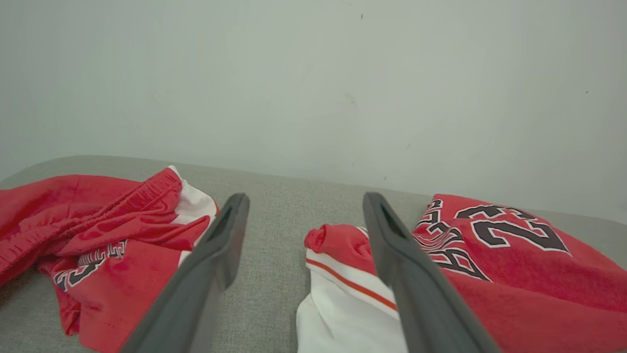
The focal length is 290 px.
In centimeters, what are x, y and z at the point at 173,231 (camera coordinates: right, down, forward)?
(-10.3, 4.1, 20.8)

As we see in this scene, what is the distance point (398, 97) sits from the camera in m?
0.534

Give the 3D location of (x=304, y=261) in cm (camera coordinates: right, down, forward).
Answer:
(-0.9, 7.4, 25.6)

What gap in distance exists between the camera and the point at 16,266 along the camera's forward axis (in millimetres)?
167

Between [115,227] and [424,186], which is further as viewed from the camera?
[424,186]

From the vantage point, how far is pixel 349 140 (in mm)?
555

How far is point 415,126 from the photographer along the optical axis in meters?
0.564

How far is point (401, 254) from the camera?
0.077 meters

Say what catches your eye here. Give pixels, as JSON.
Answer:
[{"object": "garment", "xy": [509, 284]}]

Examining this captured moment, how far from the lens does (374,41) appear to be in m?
0.485

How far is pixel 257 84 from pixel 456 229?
1.219 ft

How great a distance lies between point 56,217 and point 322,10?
0.442m

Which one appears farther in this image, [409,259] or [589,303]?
[589,303]

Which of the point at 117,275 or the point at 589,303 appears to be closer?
the point at 117,275

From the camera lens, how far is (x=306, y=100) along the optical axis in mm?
510

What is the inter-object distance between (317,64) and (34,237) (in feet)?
1.421

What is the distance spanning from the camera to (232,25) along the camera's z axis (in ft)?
1.433

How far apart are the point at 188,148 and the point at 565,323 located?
52.4 cm
